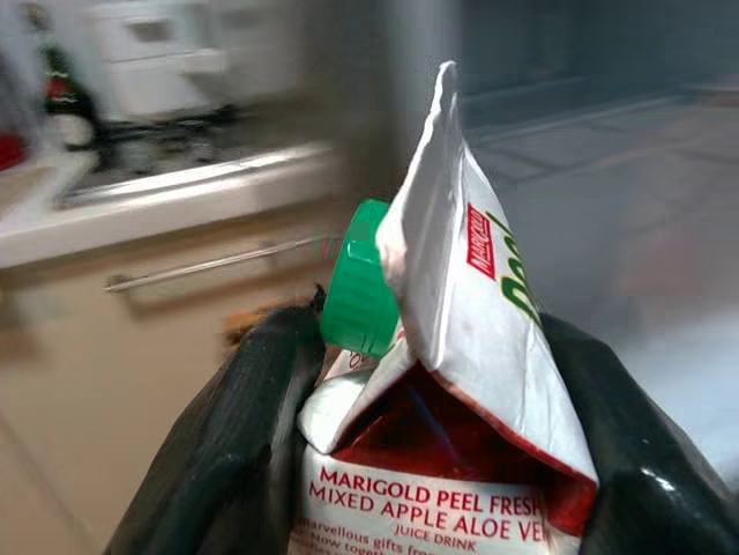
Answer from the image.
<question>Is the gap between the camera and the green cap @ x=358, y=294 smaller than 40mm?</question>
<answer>no</answer>
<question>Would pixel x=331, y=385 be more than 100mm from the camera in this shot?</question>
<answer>no</answer>
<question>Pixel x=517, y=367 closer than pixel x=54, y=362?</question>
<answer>yes</answer>
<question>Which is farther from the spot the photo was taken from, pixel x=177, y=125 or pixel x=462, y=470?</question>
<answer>pixel x=177, y=125</answer>
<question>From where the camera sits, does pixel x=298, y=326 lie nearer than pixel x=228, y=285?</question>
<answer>yes</answer>
